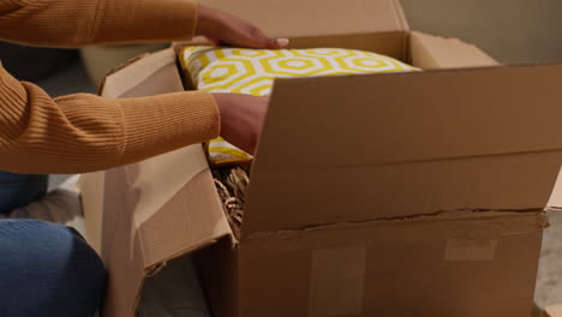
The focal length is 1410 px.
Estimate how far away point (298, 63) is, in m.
2.169
